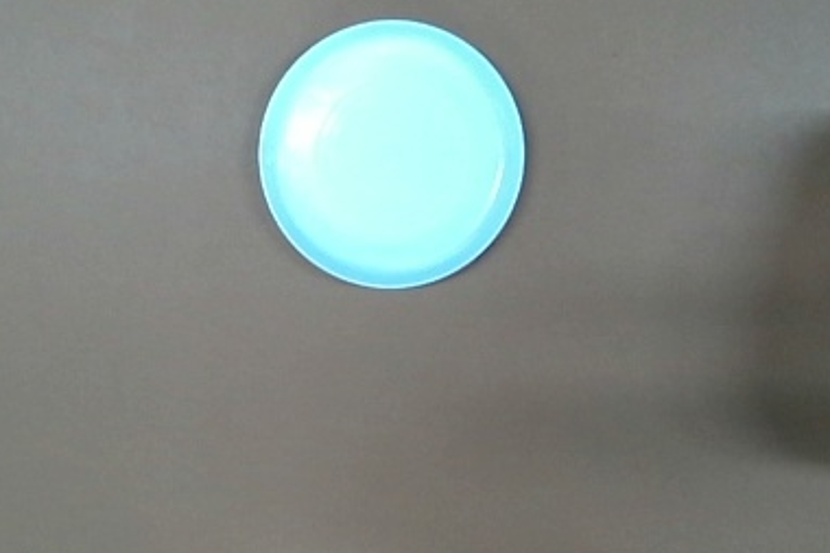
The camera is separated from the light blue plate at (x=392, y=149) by 60.3 cm.
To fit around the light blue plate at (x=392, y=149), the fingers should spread 18.4 cm.
